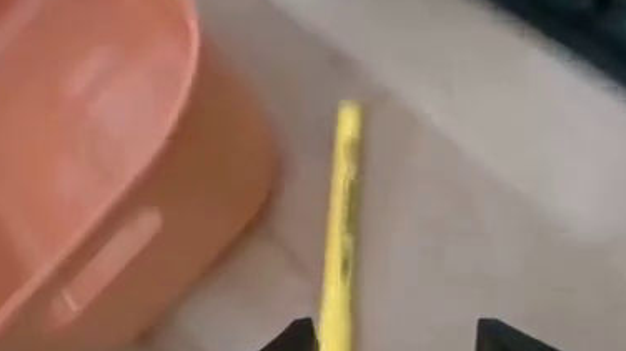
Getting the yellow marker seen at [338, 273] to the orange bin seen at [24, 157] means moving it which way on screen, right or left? left
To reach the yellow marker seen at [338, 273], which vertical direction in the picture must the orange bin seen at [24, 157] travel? down
